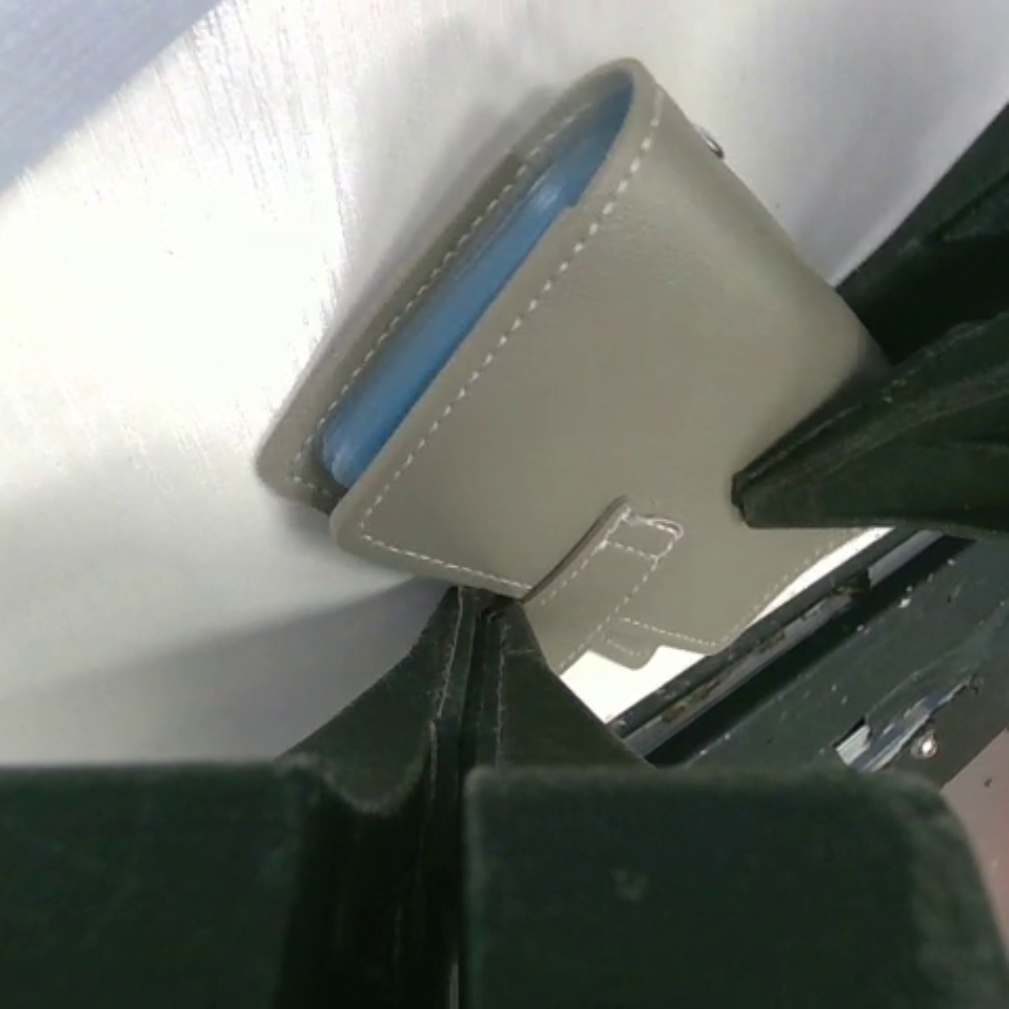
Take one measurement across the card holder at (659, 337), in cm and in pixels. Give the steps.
Physical size ~ 7.2 cm
Edges: (455, 582), (783, 233)
Size in the image = sqrt((783 - 455)**2 + (582 - 233)**2) = 479 px
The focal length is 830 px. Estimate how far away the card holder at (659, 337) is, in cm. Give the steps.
Depth = focal length * physical size / size in the image = 830 * 7.2 / 479 = 12.5 cm
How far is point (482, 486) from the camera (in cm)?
12.0
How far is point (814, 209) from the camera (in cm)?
16.7
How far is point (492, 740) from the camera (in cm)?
8.3
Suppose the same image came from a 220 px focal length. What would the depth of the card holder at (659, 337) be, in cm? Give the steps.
Depth = focal length * physical size / size in the image = 220 * 7.2 / 479 = 3.3 cm
